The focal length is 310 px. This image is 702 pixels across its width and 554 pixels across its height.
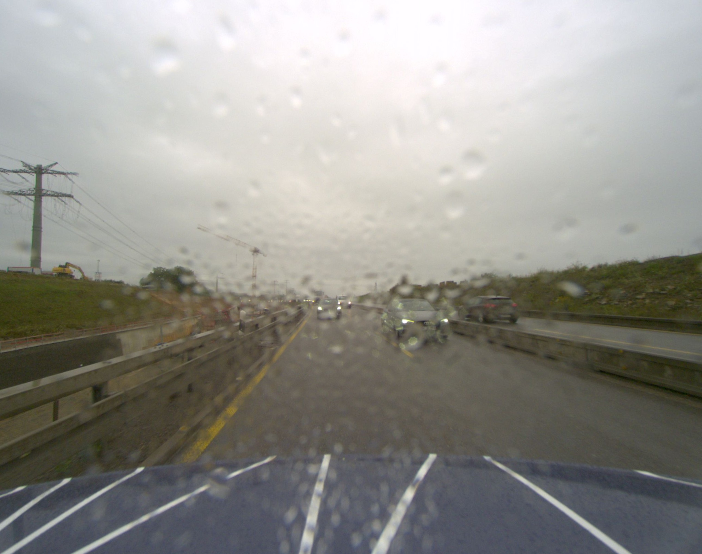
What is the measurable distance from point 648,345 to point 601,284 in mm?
18835

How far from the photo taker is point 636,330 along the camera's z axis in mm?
13595

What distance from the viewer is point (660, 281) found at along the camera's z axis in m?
22.5

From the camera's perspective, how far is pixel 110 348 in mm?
51665

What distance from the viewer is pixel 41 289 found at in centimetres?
5241

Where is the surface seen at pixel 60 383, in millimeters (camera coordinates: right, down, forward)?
(-40987, 14881, 39777)

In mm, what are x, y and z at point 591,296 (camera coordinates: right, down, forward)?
(18985, 1656, 26489)

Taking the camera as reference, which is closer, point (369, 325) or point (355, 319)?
point (369, 325)

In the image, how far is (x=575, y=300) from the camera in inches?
1072

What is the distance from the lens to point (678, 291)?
20289mm

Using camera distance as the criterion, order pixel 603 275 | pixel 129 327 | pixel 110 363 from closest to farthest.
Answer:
pixel 603 275 < pixel 110 363 < pixel 129 327

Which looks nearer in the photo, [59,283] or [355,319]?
[355,319]

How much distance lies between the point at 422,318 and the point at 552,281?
28053mm

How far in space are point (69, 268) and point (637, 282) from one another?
99375 millimetres

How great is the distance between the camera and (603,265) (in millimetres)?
29919

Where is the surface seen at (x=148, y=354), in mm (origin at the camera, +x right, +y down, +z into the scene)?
(-41036, 15596, 58795)

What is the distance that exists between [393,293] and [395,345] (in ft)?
228

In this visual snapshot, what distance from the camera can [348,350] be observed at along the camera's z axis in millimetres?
9629

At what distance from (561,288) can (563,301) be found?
695 centimetres

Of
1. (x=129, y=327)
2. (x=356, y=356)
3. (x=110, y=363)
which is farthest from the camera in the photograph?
(x=129, y=327)

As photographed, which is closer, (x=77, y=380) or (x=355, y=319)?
(x=355, y=319)

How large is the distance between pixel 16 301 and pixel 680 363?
7127cm

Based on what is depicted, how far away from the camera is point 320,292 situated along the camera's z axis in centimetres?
7225
